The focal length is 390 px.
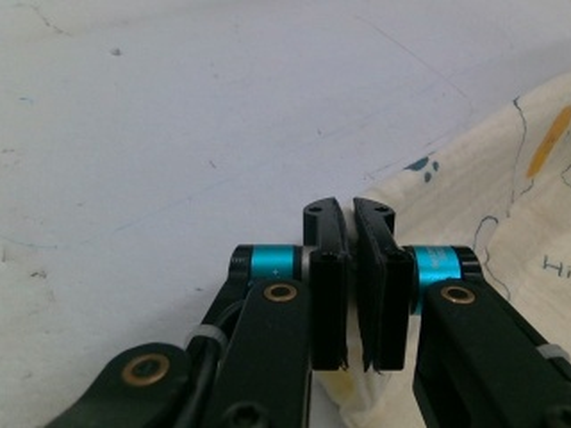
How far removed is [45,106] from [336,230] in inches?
6.97

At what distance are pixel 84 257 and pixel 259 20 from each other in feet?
0.698

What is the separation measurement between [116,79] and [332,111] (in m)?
0.123

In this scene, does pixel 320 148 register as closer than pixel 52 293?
No

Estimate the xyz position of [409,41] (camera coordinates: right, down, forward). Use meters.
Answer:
(0.100, -0.139, 0.306)

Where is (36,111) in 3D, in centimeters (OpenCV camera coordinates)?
(-12.0, -5.0, 19.3)

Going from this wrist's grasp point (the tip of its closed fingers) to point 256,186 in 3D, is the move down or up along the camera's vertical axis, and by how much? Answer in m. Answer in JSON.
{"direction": "up", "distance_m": 0.021}

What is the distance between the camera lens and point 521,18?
38.3 centimetres

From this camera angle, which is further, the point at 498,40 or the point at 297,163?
the point at 498,40

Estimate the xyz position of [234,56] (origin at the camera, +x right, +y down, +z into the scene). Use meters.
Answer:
(-0.032, -0.101, 0.250)

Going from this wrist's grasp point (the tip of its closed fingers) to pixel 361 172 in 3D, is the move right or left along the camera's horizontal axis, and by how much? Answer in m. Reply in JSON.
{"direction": "right", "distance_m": 0.025}

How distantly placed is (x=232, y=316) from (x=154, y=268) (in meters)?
0.089

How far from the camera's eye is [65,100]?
0.201 metres

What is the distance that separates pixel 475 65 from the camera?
304 mm

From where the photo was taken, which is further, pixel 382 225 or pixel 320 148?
pixel 320 148

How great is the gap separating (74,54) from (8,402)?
0.182 meters

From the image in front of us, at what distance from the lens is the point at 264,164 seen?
0.649 feet

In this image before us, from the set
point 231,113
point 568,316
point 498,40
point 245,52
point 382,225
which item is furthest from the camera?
point 498,40

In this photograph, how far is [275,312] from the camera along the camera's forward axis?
6.7cm

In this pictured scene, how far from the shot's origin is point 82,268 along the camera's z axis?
0.150 m

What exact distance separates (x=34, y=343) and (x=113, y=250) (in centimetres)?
4.0

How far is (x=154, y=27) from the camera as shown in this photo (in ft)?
0.831

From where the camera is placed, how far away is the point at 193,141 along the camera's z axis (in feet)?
0.653

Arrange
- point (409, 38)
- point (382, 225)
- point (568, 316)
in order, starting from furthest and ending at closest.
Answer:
point (409, 38) → point (568, 316) → point (382, 225)

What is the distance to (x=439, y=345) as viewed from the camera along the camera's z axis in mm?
66

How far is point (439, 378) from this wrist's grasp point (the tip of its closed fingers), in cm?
5.1

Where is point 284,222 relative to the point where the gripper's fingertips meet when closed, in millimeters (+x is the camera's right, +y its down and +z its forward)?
(-16, -4, 66)
